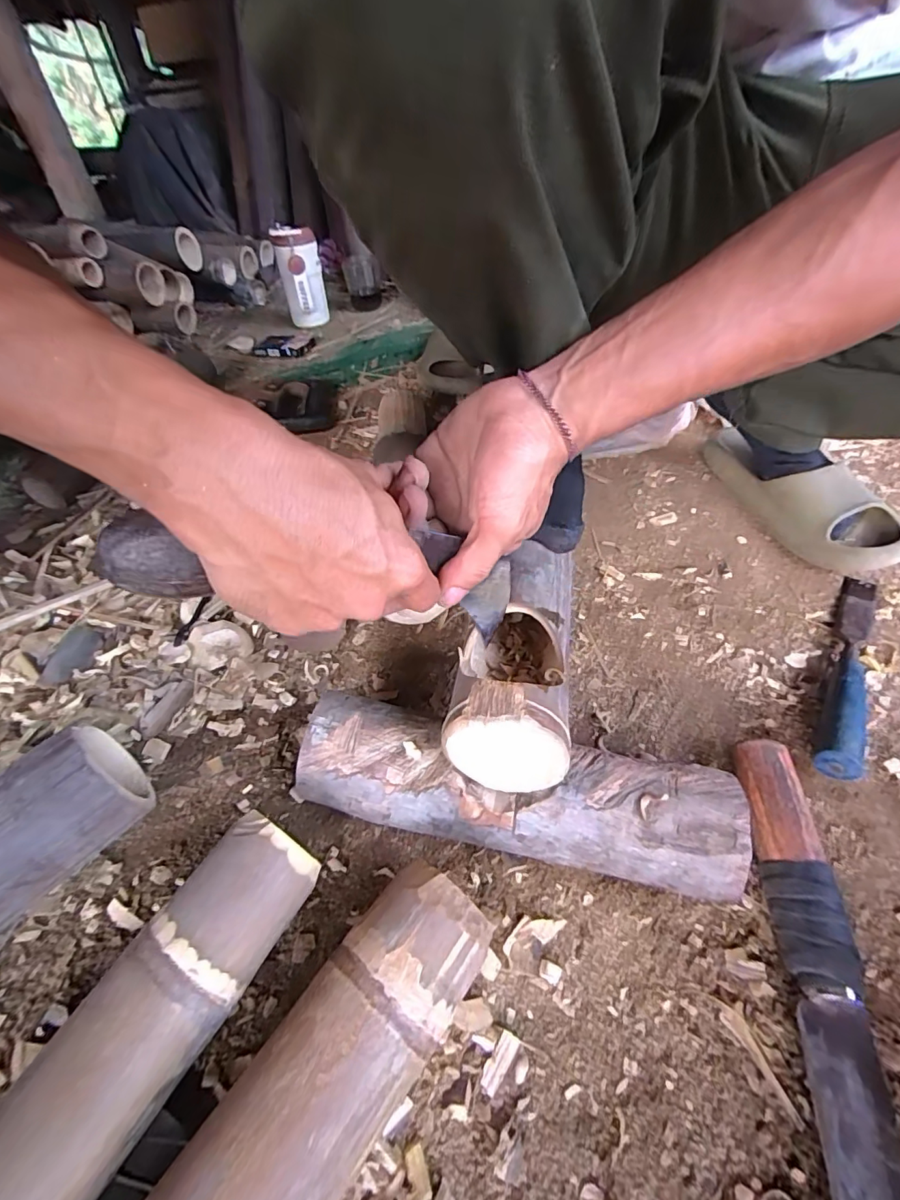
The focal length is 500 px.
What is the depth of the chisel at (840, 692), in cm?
39.5
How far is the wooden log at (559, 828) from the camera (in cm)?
32.5
